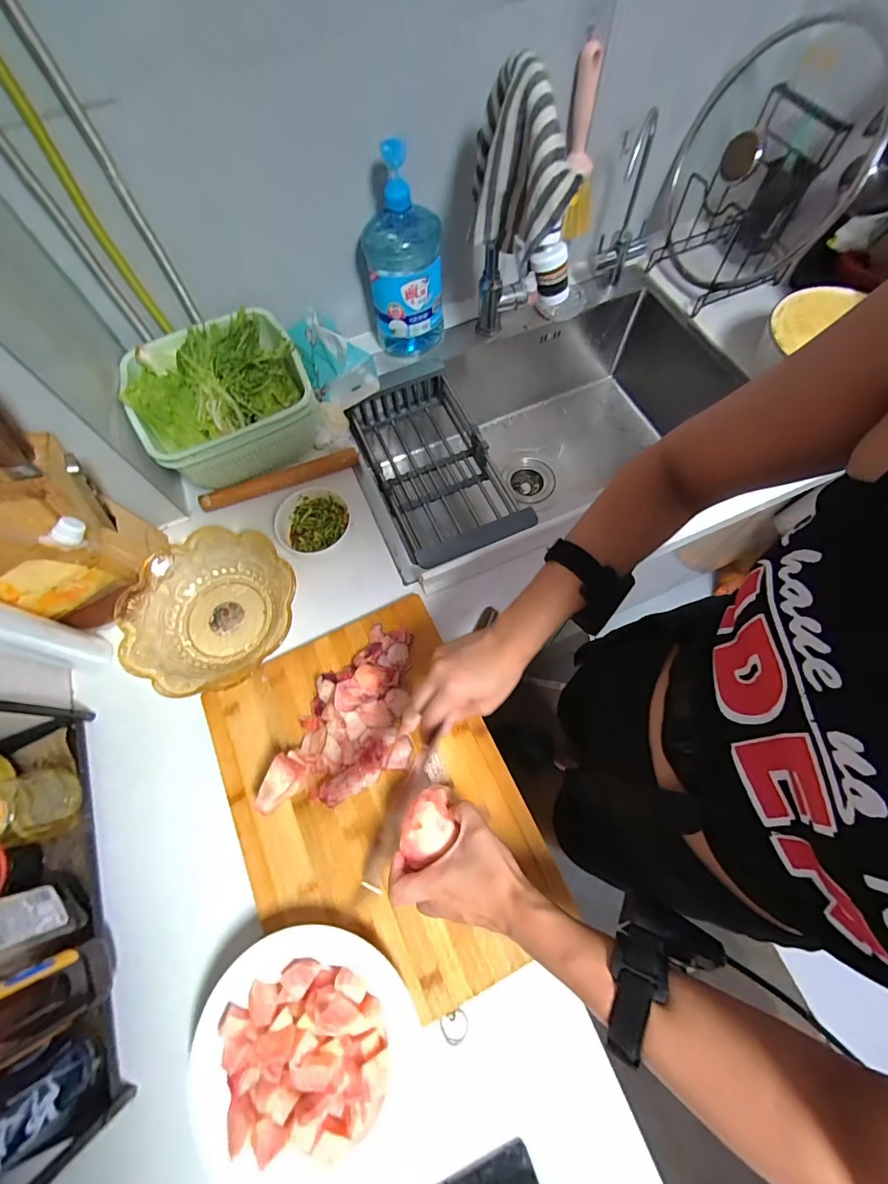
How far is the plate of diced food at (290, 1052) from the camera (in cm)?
40.3
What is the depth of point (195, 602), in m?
0.57
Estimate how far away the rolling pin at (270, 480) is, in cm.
69.0
